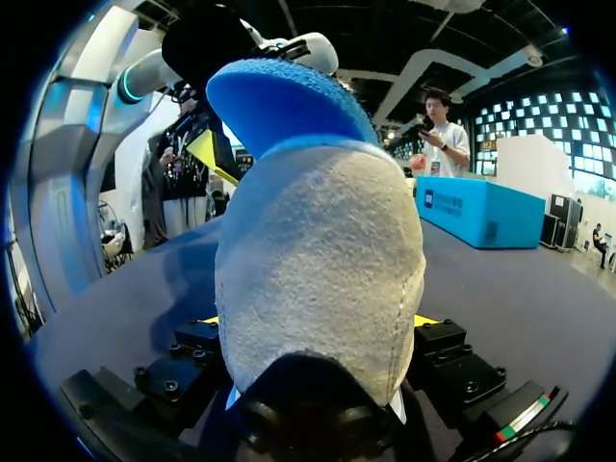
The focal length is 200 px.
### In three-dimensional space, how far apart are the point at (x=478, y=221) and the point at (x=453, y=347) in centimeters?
38.5

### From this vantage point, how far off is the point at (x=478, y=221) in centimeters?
32.5

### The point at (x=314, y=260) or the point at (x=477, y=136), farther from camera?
point at (x=477, y=136)

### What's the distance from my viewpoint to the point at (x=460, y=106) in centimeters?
442.3

